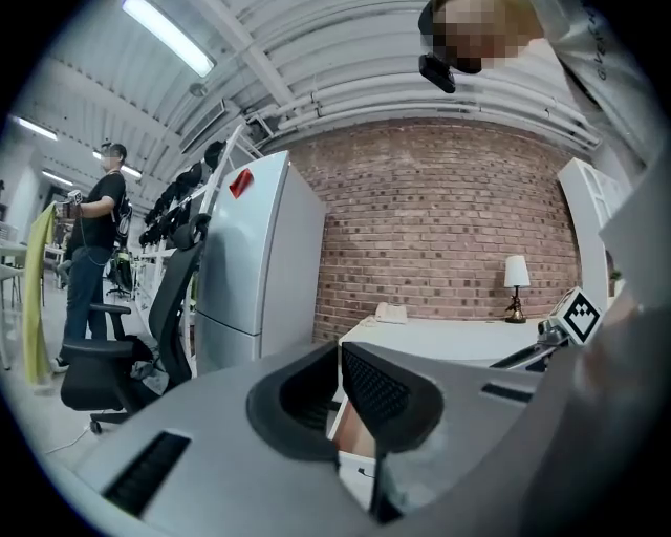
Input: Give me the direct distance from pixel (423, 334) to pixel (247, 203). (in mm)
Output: 934mm
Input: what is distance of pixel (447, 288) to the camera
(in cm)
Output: 84.0cm
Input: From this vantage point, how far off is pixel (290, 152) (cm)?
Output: 146.5cm
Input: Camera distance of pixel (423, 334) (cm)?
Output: 55.1cm
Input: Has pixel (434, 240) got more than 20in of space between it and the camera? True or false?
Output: True
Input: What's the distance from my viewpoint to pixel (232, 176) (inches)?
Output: 29.2in
